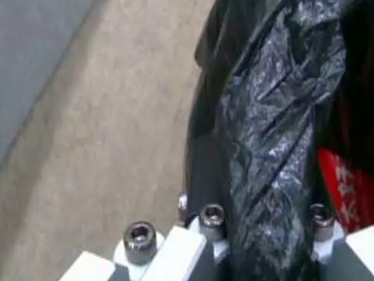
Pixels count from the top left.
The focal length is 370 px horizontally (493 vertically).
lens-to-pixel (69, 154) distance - 19.5 inches
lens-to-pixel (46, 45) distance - 19.6 inches
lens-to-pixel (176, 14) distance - 22.2 inches
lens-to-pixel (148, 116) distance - 19.9 inches
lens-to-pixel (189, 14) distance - 22.2 inches
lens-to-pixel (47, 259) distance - 17.8 inches
